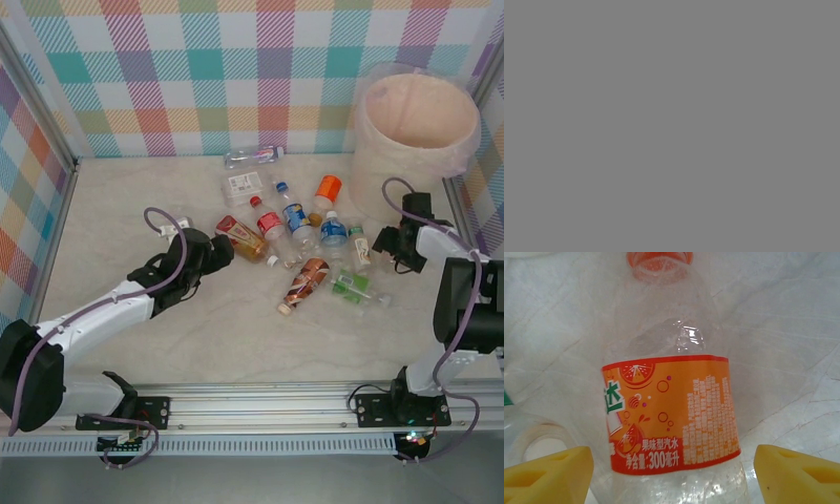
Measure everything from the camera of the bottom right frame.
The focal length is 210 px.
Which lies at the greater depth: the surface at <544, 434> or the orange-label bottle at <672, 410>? The surface at <544, 434>.
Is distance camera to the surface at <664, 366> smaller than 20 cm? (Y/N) Y.
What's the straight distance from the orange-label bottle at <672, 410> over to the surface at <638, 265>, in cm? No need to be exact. 9 cm.
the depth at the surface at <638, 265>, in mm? 118 mm.
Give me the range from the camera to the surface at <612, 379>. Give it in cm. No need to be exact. 8 cm.
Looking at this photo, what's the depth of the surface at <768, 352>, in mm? 116 mm.
